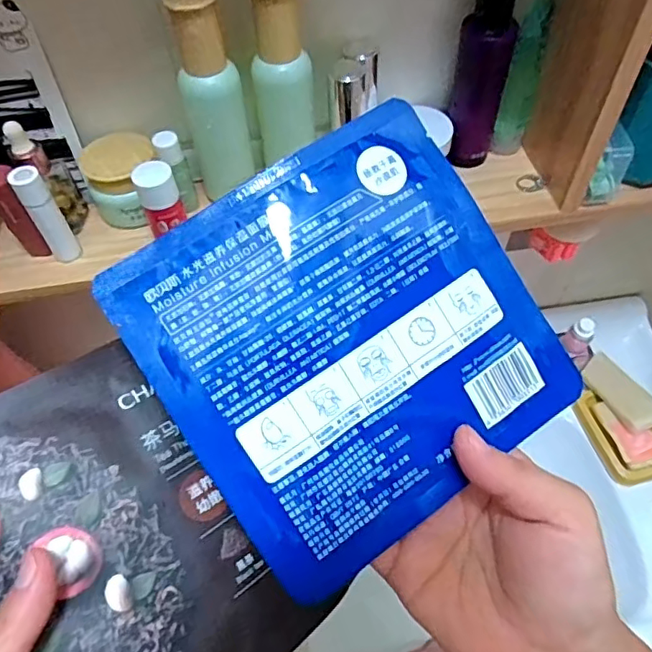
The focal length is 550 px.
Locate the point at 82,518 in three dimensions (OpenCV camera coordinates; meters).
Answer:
(-0.100, 0.079, 0.228)

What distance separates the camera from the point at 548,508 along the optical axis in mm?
215

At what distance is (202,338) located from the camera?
218mm

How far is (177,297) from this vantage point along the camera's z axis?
0.22m

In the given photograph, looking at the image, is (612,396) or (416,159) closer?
(416,159)

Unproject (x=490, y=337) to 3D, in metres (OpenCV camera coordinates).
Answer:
(0.071, 0.005, 0.238)

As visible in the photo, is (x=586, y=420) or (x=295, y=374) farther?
(x=586, y=420)

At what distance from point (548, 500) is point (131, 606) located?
0.17 metres

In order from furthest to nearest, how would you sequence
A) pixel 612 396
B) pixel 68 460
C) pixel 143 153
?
1. pixel 612 396
2. pixel 143 153
3. pixel 68 460

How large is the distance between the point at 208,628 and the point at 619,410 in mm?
663

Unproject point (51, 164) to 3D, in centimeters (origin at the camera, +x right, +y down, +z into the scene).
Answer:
(-22.4, -13.2, 45.0)

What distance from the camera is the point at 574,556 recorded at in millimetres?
211

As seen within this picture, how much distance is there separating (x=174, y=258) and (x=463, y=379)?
13.0 centimetres

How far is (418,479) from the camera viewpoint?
0.760 feet

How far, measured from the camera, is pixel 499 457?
0.22 metres

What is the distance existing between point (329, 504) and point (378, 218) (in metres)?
0.12

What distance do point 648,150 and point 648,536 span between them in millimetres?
476

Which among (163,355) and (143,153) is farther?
(143,153)

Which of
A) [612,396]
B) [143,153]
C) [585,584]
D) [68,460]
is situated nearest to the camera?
[585,584]

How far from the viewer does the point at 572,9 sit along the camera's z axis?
0.41m

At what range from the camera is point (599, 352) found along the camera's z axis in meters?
0.79

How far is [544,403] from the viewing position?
0.804ft
